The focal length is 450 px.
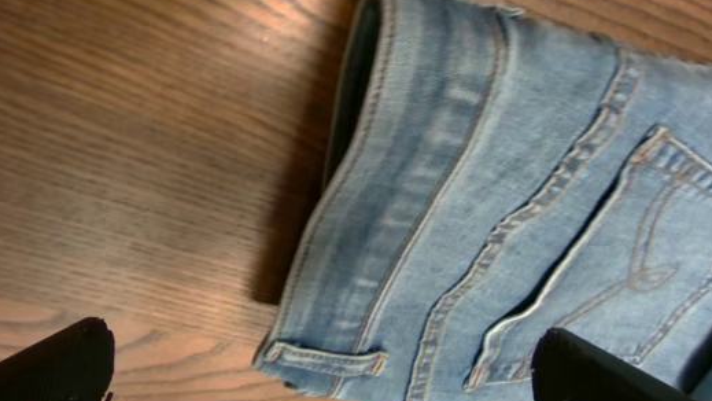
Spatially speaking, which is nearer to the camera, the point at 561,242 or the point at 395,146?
the point at 395,146

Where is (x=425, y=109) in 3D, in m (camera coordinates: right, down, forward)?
(0.020, -0.026, 0.130)

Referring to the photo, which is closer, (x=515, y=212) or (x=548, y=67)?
(x=548, y=67)

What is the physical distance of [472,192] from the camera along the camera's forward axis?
154 millimetres

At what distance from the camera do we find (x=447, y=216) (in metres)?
0.158

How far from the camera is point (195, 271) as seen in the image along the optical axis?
0.622ft

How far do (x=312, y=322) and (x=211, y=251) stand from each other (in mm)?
54

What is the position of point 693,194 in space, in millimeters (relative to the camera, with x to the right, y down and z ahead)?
(147, -3, 203)

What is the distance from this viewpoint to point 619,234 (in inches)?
7.99

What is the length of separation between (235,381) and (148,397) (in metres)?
0.042

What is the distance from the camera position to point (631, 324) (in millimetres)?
254

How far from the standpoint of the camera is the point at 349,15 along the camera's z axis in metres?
0.161

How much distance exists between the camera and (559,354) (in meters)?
0.090

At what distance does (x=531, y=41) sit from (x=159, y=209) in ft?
0.479

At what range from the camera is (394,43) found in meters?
0.122

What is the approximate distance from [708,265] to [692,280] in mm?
11

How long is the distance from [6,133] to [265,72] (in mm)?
94

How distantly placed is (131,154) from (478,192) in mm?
127

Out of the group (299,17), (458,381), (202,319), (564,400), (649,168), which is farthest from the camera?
(458,381)

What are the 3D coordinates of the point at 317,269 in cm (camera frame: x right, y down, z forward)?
(-1.4, 2.5, 16.1)

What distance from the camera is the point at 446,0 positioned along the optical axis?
0.134m

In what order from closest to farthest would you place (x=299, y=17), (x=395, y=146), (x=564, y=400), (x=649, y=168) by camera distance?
(x=564, y=400), (x=395, y=146), (x=299, y=17), (x=649, y=168)
